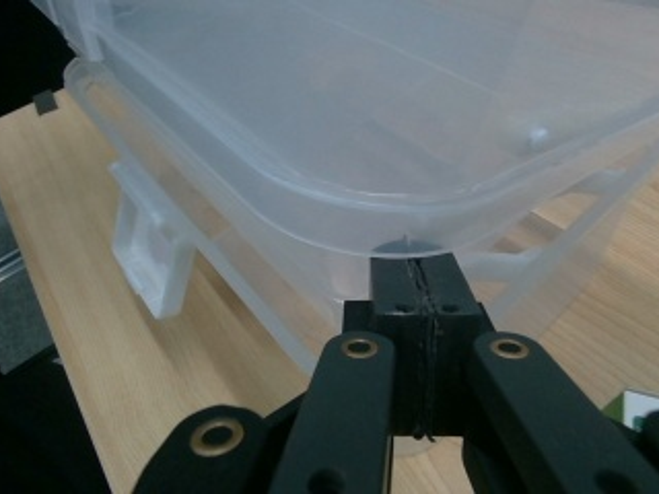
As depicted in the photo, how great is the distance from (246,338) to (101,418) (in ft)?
0.29

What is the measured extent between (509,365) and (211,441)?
0.147 feet

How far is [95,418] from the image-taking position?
25.7cm

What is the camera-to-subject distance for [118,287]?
1.042 feet

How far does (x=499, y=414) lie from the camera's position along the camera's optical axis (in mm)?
62

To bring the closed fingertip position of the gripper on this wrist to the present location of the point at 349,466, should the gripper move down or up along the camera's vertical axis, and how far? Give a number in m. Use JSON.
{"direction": "down", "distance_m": 0.017}

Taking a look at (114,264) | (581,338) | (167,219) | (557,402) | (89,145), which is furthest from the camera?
(89,145)

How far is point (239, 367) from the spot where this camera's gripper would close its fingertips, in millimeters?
174

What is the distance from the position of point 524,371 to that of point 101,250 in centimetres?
33.7

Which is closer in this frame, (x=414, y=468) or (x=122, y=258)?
(x=414, y=468)

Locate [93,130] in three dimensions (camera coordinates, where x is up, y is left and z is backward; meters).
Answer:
(0.111, 0.223, -0.446)

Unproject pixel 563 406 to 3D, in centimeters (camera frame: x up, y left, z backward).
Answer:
(-2.2, -3.2, -5.8)

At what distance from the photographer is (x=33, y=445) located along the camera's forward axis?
1.045ft

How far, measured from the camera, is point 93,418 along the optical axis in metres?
0.26

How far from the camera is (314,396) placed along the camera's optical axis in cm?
6.3

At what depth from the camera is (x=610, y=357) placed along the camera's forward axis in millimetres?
216

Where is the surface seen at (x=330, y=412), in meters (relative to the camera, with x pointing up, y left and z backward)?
(-0.022, 0.000, -0.060)

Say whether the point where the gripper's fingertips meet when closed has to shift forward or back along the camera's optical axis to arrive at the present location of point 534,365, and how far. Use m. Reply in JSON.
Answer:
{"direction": "back", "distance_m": 0.043}

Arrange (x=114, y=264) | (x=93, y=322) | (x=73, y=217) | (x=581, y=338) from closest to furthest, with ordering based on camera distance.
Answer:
1. (x=581, y=338)
2. (x=93, y=322)
3. (x=114, y=264)
4. (x=73, y=217)

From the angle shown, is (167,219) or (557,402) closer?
(557,402)

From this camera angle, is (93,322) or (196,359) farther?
(93,322)

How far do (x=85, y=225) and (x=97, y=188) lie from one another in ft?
0.14

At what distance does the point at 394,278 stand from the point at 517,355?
32mm

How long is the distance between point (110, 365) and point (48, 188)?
0.20 metres

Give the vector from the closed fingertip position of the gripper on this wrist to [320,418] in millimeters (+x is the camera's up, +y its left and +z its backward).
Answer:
(-14, 20, 52)

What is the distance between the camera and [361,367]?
0.07 m

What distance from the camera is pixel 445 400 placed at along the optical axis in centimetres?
8.2
